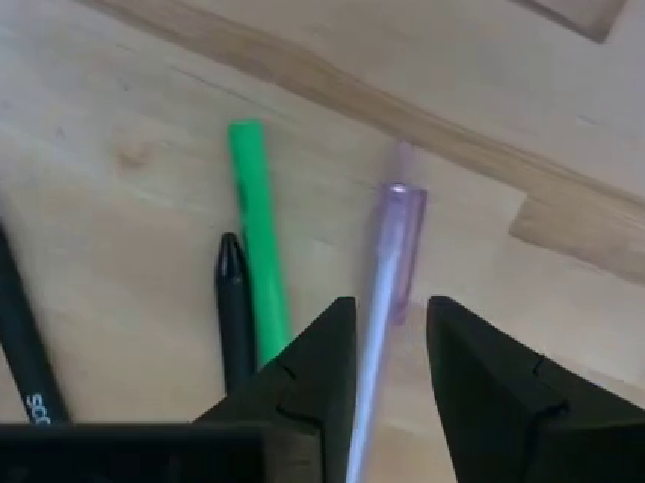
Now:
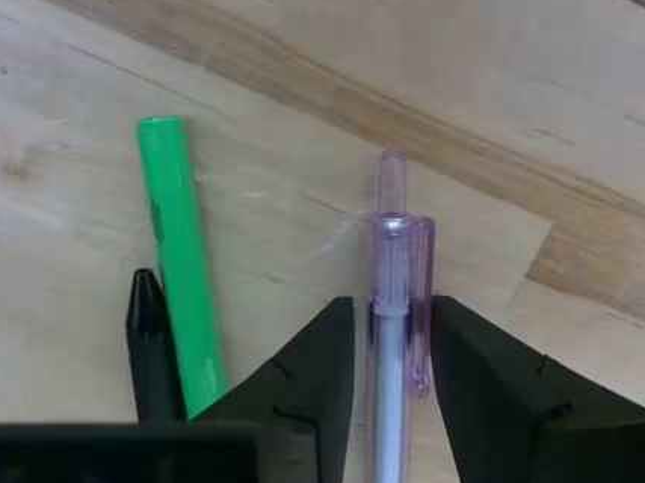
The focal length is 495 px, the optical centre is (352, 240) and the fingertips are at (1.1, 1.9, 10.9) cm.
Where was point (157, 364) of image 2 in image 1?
[239, 304]
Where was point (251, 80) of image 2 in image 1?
[309, 93]
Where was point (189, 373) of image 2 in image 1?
[261, 313]
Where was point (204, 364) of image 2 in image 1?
[272, 305]
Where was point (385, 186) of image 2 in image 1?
[398, 165]
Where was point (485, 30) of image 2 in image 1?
[473, 55]
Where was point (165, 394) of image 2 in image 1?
[243, 329]
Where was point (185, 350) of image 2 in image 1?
[258, 295]
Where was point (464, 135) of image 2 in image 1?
[457, 128]
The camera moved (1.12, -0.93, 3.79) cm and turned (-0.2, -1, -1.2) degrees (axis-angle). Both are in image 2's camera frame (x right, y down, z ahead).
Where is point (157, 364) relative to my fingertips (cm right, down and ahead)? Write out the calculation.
In image 1: (239, 304)
Lens distortion: small
With the camera's turn undone = (239, 304) rotated by (0.2, 1, 1.2) degrees = (247, 300)
Parallax in x = 247 - 157 = 90 px
Pixels from centre = 247 - 352 = -105 px
Depth = (focal length · move right - pixels from centre · move ahead) / parallax = (495 · 1.12 - (-105) · 3.79) / 90 = (554.4 - (-397.95)) / 90 = 952.35 / 90 = 10.6 cm
Right of the camera = (x - centre x) · depth / focal length = (157 - 352) · 10.6 / 495 = -4.2 cm
Down from the camera = (y - centre y) · depth / focal length = (364 - 240) · 10.6 / 495 = 2.7 cm
From the fingertips = (right, down, depth) - fingertips = (-4.2, 2.7, 10.6) - (1.1, 1.9, 10.9) = (-5.3, 0.8, -0.3) cm
Would the fingertips close on that exact spot? no
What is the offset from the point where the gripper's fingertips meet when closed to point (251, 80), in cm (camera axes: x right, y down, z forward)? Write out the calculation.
In image 1: (309, 93)
Lens distortion: small
With the camera's turn undone = (309, 93) rotated by (0.2, 1, 1.2) degrees = (321, 91)
Parallax in x = 321 - 251 = 70 px
Pixels from centre = 321 - 352 = -31 px
Depth = (focal length · move right - pixels from centre · move ahead) / parallax = (495 · 1.12 - (-31) · 3.79) / 70 = (554.4 - (-117.49)) / 70 = 671.89 / 70 = 9.6 cm
Right of the camera = (x - centre x) · depth / focal length = (251 - 352) · 9.6 / 495 = -2.0 cm
Down from the camera = (y - centre y) · depth / focal length = (80 - 240) · 9.6 / 495 = -3.1 cm
From the fingertips = (right, down, depth) - fingertips = (-2.0, -3.1, 9.6) - (1.1, 1.9, 10.9) = (-3.1, -5.0, -1.3) cm
Would the fingertips close on that exact spot? no
